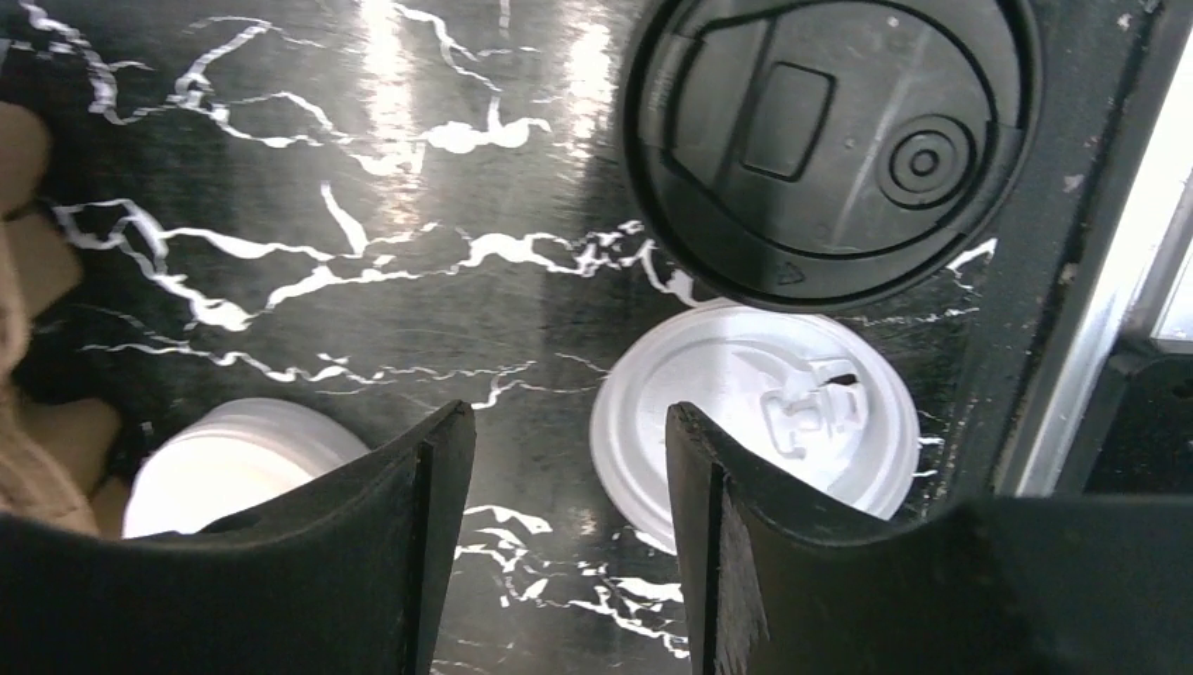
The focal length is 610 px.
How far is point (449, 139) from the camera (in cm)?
17.5
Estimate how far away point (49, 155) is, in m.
0.198
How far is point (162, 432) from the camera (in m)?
0.241
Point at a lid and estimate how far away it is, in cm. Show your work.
Pixel: (788, 380)
Endpoints: (591, 443), (909, 393)
Size in pixels = sqrt((909 - 591)**2 + (443 - 393)**2) = 322 px
Actual size ~ 10.1 cm
Depth = focal length * actual size / size in pixels = 610 * 10.1 / 322 = 19.1 cm
